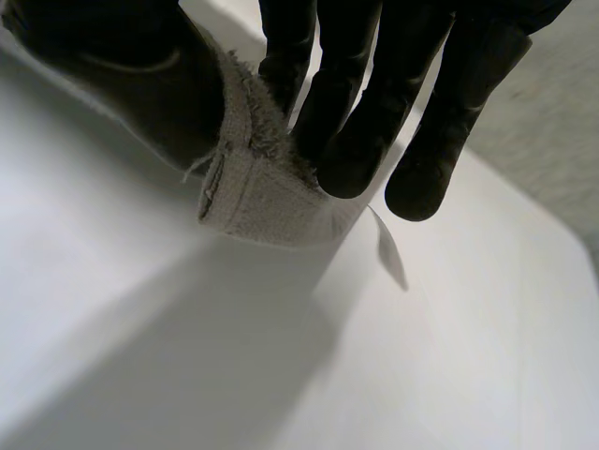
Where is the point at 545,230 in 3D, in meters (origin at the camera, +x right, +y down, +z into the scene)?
(0.369, 0.012, 0.542)

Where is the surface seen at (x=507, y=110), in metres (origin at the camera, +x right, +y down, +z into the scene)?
(0.337, -0.178, 0.583)

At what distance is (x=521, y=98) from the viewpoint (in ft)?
1.866

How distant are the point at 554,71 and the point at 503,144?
0.401 feet

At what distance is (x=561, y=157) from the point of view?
57.3 centimetres

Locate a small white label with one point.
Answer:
[390,252]

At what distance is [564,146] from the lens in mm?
566

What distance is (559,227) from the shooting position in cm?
58.9

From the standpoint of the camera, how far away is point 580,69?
0.521 meters

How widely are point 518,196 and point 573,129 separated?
0.121 meters

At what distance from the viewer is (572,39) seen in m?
0.513

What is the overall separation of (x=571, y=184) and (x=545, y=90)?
15.5cm

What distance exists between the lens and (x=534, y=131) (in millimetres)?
577

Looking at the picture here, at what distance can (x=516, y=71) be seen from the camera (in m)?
0.558
